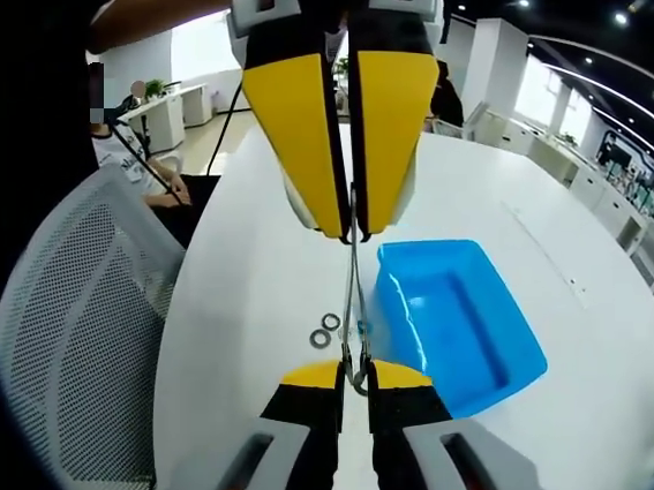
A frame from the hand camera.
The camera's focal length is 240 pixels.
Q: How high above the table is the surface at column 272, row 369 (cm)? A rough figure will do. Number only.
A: 0
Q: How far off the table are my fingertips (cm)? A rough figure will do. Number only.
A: 7
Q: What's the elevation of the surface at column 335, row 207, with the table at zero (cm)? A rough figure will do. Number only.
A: 17
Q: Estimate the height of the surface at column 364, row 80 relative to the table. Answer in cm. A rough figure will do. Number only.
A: 20
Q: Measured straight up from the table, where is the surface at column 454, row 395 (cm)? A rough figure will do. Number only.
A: 0
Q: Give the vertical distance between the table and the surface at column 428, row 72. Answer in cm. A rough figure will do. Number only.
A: 21
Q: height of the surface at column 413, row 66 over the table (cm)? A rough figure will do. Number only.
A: 21
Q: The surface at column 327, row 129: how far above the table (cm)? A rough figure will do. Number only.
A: 19
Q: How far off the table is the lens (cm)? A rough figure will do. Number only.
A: 20
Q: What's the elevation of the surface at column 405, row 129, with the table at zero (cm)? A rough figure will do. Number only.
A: 19
